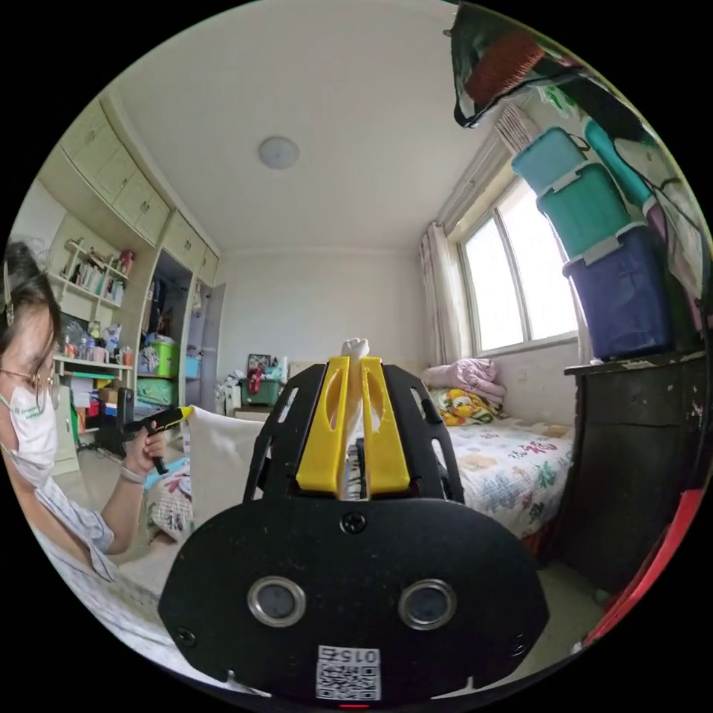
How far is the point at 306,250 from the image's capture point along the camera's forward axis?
9.705 feet

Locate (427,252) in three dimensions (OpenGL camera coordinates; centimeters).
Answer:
(98.9, 152.0, -264.4)

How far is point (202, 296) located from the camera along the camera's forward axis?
252.4 centimetres

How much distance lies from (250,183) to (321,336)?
2152 mm

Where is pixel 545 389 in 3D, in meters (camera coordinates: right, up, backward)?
(1.402, -0.213, -1.181)

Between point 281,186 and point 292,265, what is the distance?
124.3 centimetres

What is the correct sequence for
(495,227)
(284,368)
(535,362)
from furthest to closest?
(284,368) → (495,227) → (535,362)

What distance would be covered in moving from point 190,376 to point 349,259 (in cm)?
289.6

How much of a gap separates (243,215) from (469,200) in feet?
9.051

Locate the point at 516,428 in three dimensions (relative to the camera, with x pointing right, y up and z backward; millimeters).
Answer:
(1128, -481, -1189)

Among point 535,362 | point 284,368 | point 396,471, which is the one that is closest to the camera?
point 396,471

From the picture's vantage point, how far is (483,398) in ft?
5.154

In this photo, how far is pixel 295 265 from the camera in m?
2.914

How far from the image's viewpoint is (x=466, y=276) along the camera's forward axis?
7.734ft

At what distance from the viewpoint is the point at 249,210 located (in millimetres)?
2051

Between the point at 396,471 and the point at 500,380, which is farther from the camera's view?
the point at 500,380

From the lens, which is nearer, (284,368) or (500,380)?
(500,380)

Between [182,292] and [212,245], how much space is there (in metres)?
0.866

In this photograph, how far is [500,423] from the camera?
138.7 centimetres

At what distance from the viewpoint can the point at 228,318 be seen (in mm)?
2682

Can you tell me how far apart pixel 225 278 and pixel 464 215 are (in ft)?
11.227

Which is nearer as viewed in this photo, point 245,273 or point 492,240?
point 492,240

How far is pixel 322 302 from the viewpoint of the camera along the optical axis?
114.66 inches
